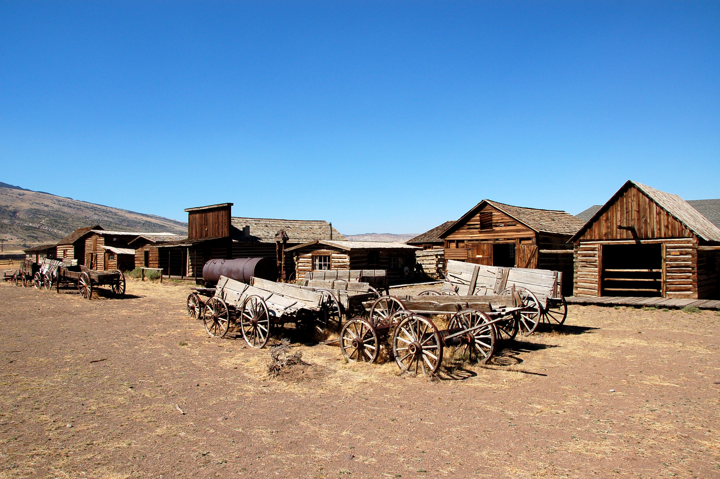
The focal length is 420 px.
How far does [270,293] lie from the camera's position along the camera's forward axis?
35.1 feet

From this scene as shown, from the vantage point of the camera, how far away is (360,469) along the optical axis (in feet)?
14.4

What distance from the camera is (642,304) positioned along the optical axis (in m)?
15.2

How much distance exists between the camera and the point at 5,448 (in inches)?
188

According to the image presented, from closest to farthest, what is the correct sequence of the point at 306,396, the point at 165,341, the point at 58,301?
1. the point at 306,396
2. the point at 165,341
3. the point at 58,301

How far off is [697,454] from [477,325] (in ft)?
14.3

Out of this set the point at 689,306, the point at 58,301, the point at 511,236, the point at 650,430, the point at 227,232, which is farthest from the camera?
the point at 227,232

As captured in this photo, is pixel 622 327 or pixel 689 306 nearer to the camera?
pixel 622 327

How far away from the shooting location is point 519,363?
840 centimetres

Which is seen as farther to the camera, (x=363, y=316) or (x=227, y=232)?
(x=227, y=232)

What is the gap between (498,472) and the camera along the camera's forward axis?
4285mm

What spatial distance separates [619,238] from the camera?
17141 mm

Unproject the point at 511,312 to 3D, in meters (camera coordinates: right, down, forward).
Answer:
(3.30, 1.59, 9.12)

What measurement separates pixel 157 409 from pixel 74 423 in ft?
3.26

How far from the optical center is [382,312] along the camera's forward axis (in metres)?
11.0

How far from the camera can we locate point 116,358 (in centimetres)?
892

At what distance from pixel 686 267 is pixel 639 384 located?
11.5 m

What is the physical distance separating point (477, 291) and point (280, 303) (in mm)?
5843

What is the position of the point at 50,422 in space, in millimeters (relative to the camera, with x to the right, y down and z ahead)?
(-4084, 2420, 5523)

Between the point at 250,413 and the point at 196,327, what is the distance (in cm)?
752

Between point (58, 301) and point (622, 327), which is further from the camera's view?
point (58, 301)

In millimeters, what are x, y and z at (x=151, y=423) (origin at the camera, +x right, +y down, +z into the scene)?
(-2763, 2435, 5531)

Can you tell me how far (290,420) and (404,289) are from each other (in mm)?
17830
